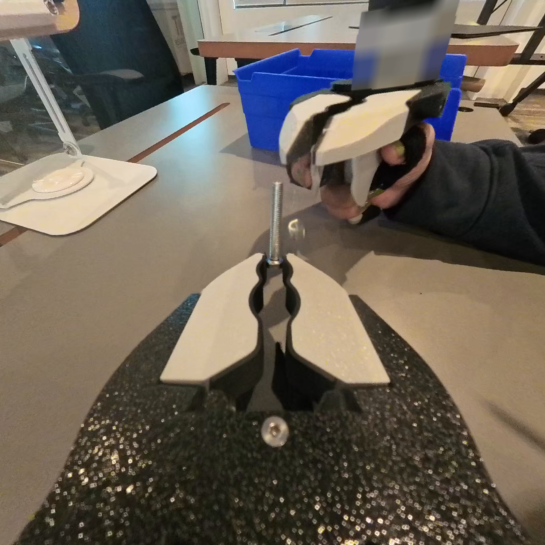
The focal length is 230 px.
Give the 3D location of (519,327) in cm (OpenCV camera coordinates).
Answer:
(19.0, 4.2, 17.6)

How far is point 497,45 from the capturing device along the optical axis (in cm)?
47.1

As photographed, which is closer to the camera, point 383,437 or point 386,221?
point 383,437

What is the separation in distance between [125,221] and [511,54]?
0.801 metres

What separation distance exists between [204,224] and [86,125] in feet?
10.796

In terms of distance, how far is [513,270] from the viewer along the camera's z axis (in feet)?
0.692

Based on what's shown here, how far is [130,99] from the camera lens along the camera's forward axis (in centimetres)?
90.5

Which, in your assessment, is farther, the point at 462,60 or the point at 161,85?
the point at 161,85

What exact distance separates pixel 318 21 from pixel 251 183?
1.156m

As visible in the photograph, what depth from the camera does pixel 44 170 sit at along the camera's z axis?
1.155 ft

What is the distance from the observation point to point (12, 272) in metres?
0.227

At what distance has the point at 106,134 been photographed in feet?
1.512

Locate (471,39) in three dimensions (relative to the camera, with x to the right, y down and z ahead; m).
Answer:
(0.466, -0.546, 0.536)

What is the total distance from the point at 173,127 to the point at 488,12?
2.709 metres

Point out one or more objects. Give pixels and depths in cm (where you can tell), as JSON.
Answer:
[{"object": "grey table", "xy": [147, 265], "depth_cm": 22.9}, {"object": "small silver nut", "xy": [295, 227], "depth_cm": 26.0}, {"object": "blue bin", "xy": [293, 94]}, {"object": "dark sleeve", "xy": [486, 191], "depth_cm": 19.8}]

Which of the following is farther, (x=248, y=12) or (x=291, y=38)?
(x=248, y=12)

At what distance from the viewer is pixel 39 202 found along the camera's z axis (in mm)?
300

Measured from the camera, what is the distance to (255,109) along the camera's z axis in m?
0.344
